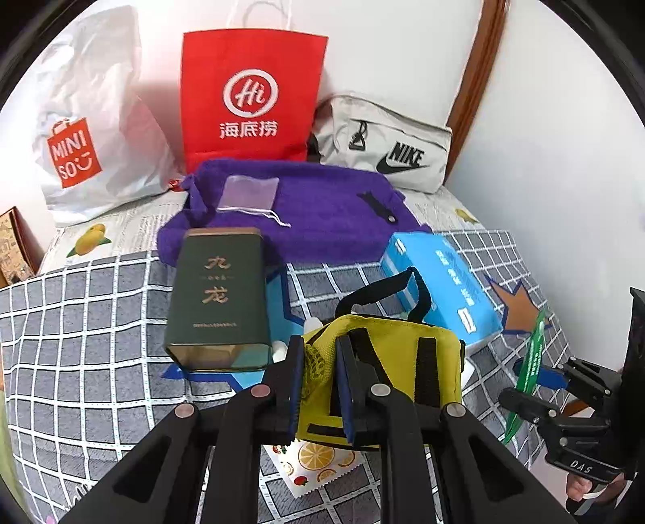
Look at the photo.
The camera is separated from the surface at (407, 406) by 69 mm.
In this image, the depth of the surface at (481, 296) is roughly 238 mm.
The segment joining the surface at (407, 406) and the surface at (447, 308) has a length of 182 mm.
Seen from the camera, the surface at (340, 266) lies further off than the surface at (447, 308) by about 84 mm.
